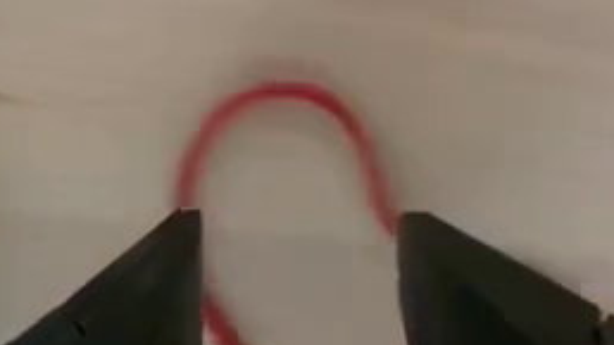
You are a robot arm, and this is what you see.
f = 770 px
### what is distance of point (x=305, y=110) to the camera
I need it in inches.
4.5 inches

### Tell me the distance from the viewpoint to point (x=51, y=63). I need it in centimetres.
11.1 centimetres

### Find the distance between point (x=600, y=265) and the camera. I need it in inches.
4.9 inches

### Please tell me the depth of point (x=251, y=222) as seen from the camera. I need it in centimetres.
12.1 centimetres

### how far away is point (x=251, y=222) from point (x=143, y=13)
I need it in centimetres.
3.6 centimetres

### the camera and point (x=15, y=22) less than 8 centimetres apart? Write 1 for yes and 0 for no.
0

